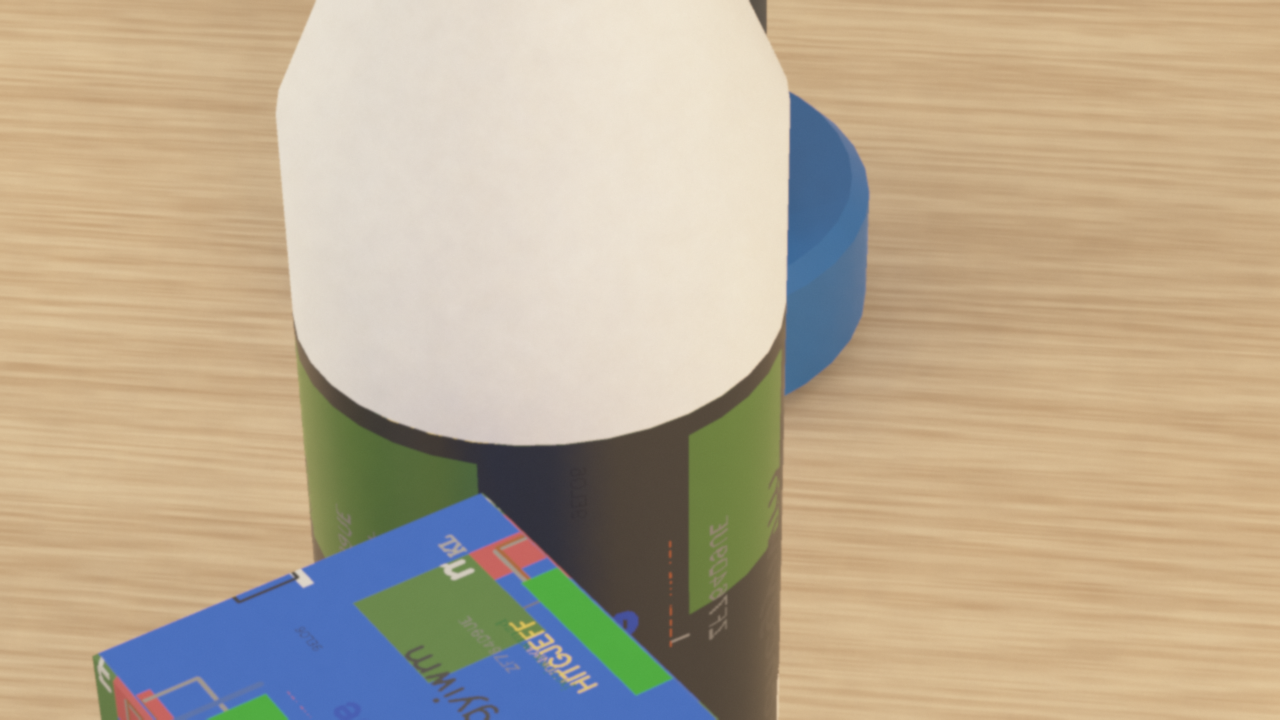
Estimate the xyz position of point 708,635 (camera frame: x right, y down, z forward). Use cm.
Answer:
(1.1, 4.3, 51.9)

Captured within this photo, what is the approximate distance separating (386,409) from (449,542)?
2.00 inches

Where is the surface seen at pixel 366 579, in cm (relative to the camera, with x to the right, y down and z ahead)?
(-3.6, 2.9, 43.7)

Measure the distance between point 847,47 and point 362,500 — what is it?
39.1 cm

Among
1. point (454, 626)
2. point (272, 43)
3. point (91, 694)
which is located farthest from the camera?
point (272, 43)

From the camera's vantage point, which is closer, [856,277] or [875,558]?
[875,558]

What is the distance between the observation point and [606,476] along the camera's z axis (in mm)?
490

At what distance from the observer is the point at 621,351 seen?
47.8 centimetres

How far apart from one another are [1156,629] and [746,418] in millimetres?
204

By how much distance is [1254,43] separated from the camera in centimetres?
86.8

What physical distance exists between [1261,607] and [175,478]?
23.3cm

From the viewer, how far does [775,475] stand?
52.2 cm

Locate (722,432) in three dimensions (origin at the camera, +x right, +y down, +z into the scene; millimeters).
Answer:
(12, 11, 498)

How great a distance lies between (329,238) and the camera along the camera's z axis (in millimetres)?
480

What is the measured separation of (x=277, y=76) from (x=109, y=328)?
11.5 centimetres

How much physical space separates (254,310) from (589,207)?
1.056 ft

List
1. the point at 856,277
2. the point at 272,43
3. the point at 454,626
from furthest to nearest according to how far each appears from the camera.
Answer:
the point at 272,43
the point at 856,277
the point at 454,626

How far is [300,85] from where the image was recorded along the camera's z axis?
0.48 meters

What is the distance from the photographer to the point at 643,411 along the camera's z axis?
19.11 inches

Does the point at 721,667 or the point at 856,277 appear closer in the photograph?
the point at 721,667

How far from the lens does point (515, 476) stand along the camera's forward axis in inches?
19.21

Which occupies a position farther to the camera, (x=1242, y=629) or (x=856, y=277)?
(x=856, y=277)

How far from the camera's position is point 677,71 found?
46.6 centimetres
